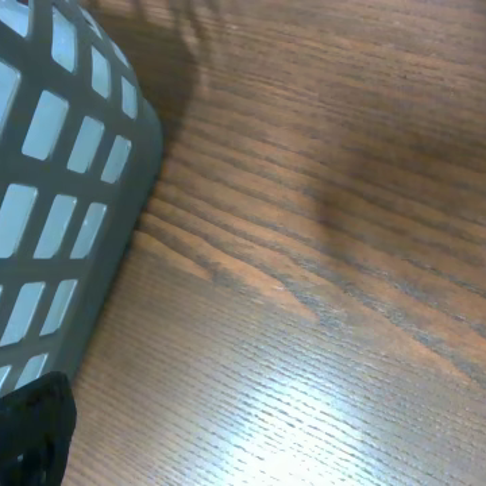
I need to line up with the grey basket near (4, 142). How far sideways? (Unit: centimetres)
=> 7.8 to the left
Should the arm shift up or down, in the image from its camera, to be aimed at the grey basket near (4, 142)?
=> up
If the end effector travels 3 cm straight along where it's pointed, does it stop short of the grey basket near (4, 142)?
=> Yep.
